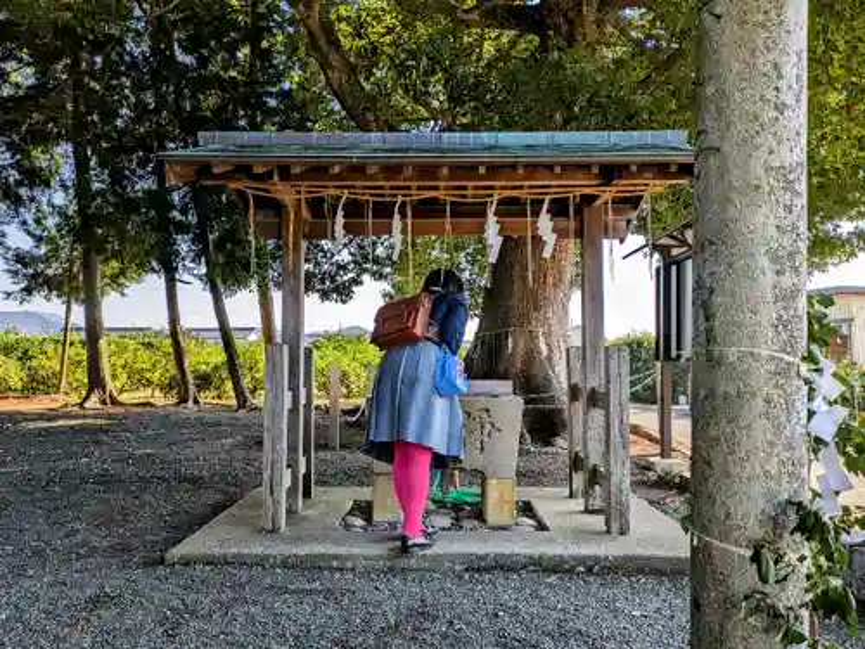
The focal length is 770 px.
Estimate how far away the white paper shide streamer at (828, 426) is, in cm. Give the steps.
Opposite edges: (822, 358), (833, 514)
Actual span ≈ 34.5 cm
Span in pixels = √((833 − 822)² + (514 − 358)²) = 156 px
Distance = focal length × actual span ÷ span in pixels = 770 × 34.5 ÷ 156 = 170.3 cm
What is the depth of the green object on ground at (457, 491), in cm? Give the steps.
Opposite edges: (430, 492), (481, 492)
Actual span ≈ 35.9 cm
Span in pixels = 481 − 430 = 51 px
Distance = focal length × actual span ÷ span in pixels = 770 × 35.9 ÷ 51 = 542.0 cm
